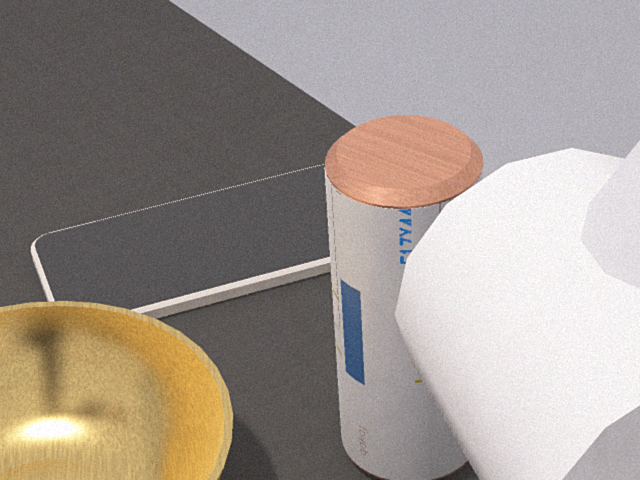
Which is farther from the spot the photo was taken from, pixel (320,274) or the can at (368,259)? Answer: Pixel (320,274)
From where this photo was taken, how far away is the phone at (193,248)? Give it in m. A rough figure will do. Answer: 0.68 m
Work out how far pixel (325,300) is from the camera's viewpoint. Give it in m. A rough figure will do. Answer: 0.65 m
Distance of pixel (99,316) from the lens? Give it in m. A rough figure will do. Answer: 0.59 m
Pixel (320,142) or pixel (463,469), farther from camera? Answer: Pixel (320,142)
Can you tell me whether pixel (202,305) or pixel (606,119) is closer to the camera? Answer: Pixel (202,305)
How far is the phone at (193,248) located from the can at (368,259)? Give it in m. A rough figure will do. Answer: 0.19 m
